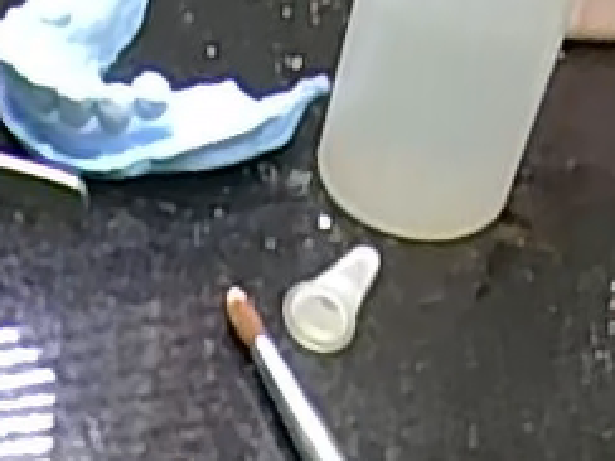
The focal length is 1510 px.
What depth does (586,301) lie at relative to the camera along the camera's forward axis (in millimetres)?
304

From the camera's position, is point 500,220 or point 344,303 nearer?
point 344,303

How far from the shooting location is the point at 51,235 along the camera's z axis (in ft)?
0.959

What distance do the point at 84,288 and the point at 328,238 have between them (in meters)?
0.052

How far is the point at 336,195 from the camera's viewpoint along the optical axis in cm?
31.3

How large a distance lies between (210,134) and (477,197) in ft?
0.181

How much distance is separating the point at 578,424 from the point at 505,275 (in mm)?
39

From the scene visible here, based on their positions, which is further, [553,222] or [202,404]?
[553,222]

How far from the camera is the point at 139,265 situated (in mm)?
291

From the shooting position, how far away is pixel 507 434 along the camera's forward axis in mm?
274

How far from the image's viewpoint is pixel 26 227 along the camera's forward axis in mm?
293

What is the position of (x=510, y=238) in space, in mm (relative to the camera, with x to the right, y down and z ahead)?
(41, 2, 314)

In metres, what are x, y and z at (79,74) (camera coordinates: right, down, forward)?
(-0.046, -0.032, 0.305)

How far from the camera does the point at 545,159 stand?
0.334m

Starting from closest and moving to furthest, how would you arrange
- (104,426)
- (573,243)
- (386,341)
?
(104,426), (386,341), (573,243)

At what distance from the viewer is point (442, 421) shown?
273 millimetres

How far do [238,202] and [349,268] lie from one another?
0.107 ft

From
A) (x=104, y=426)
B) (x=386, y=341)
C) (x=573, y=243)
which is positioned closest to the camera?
(x=104, y=426)

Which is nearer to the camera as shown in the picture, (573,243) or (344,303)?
(344,303)

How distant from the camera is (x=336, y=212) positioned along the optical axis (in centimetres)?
31.2

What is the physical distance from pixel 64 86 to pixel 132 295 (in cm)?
4.5

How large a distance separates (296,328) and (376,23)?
0.059 m

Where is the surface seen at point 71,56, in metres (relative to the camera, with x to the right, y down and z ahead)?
(-0.049, -0.036, 0.312)
